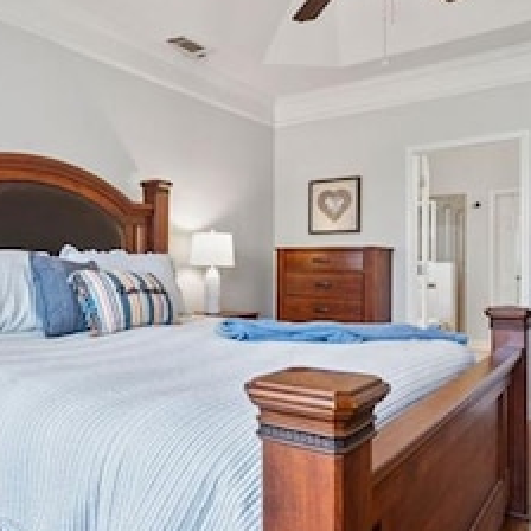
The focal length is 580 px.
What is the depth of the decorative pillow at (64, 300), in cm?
267.8
